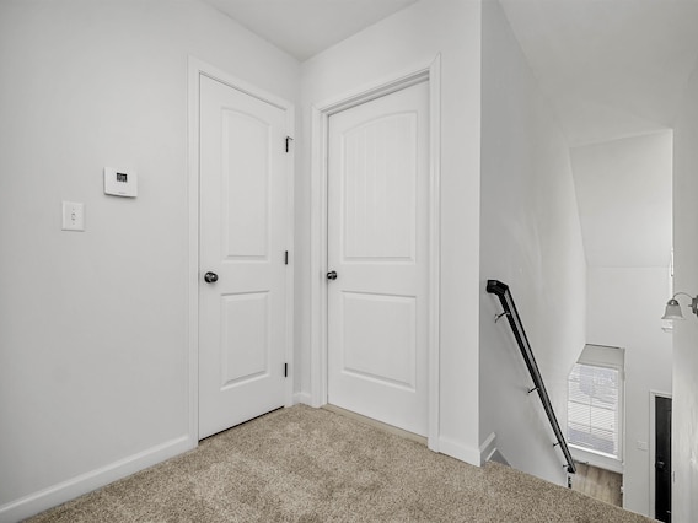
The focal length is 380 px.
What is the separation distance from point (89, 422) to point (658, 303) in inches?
284

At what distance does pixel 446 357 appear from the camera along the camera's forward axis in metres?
2.00

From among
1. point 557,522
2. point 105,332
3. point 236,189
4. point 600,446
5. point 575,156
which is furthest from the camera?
point 600,446

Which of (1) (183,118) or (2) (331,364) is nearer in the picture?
(1) (183,118)

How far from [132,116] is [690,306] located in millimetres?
3511

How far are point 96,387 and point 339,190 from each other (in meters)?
1.71

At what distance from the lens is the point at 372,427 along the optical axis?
228 cm

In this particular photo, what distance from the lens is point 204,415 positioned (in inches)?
83.9

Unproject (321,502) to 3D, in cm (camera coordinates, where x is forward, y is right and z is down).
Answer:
(158, -11, 99)

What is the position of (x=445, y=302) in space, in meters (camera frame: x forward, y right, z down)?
(2.00, 0.51, 0.22)

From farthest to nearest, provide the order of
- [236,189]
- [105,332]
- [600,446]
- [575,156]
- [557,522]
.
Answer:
[600,446] → [575,156] → [236,189] → [105,332] → [557,522]

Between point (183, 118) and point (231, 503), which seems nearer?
point (231, 503)

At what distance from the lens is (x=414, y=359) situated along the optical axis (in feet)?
7.35

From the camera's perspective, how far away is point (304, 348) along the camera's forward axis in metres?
2.67

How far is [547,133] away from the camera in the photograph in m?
3.36

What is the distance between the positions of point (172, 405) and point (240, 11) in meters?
2.20

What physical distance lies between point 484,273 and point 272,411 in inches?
63.7

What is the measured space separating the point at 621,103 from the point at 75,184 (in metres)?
4.08

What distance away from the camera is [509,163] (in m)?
2.35

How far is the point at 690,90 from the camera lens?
111 inches

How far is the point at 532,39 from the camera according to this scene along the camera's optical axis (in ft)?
8.16

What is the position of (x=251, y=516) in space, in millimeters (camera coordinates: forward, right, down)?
(1499, -380, 995)
